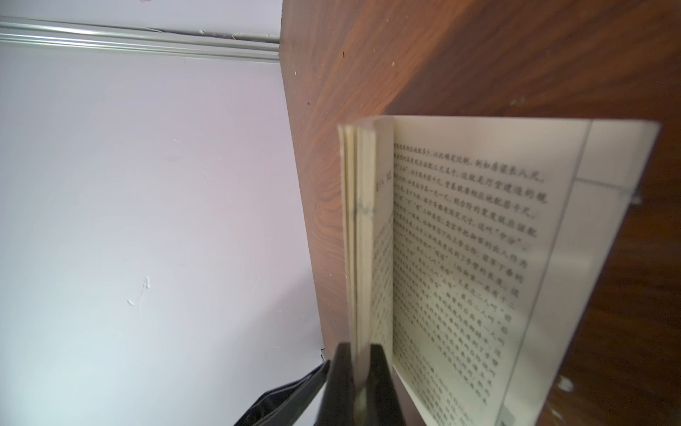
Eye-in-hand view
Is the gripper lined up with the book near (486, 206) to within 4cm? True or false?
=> False
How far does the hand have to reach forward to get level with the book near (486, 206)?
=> 2.8cm
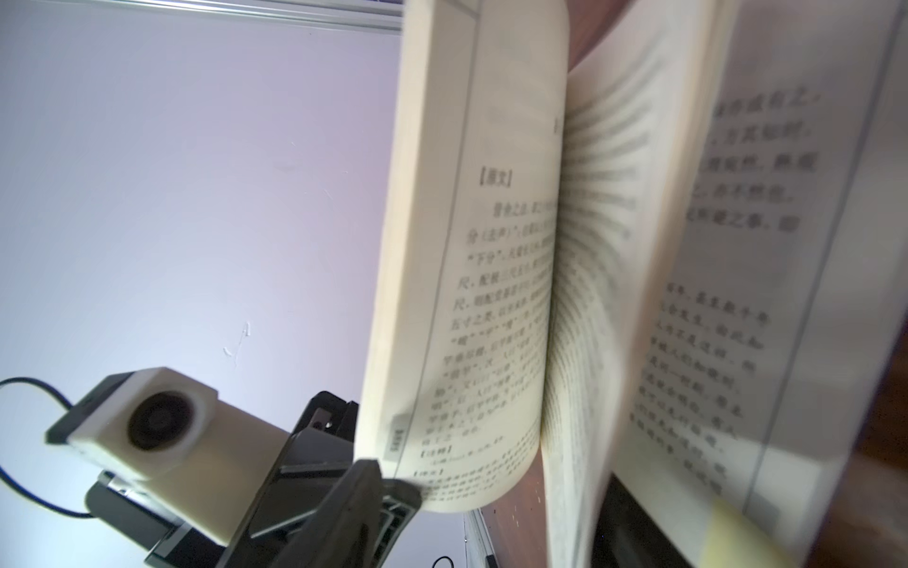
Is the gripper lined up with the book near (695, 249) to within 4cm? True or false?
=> False
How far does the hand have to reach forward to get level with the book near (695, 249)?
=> 3.0cm
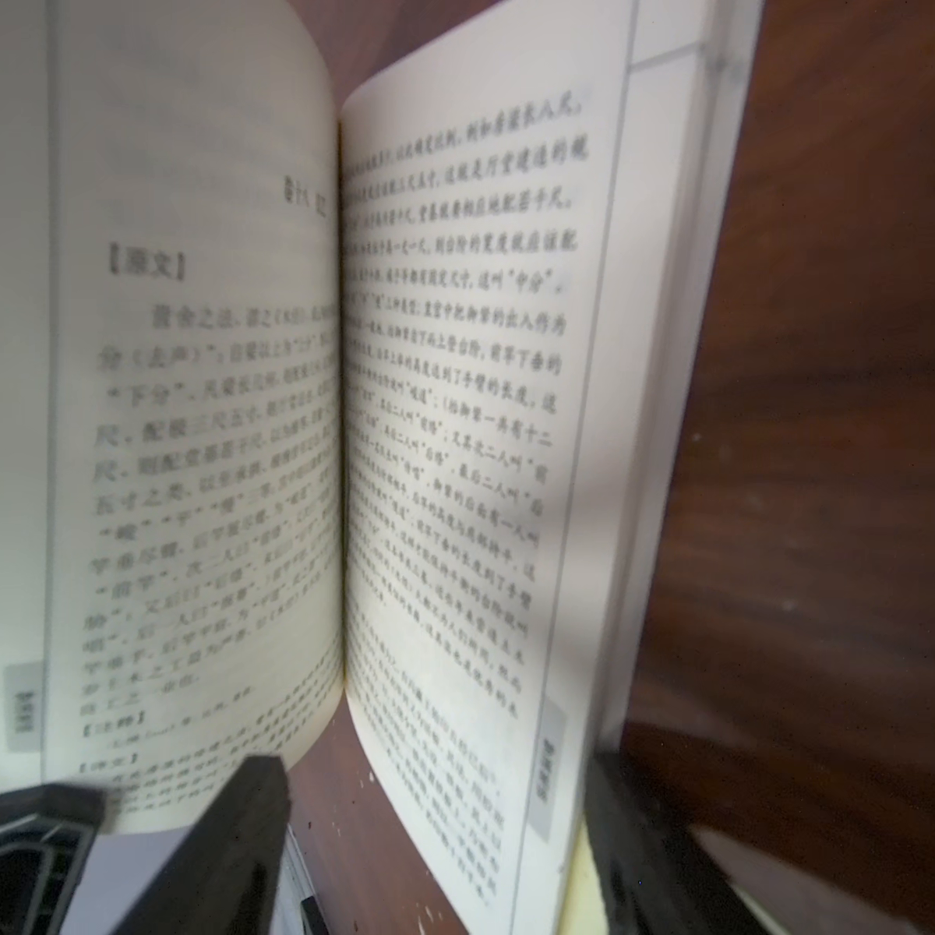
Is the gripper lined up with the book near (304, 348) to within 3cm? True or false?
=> False
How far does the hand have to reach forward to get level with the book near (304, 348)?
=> 7.1cm
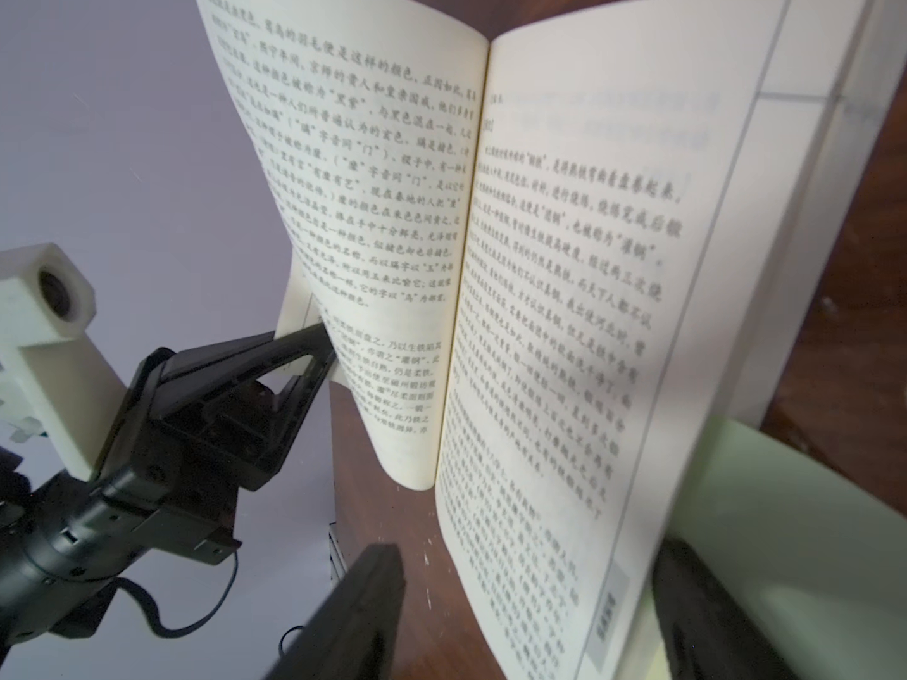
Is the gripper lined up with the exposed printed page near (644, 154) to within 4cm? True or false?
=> False
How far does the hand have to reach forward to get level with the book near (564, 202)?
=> 5.9cm
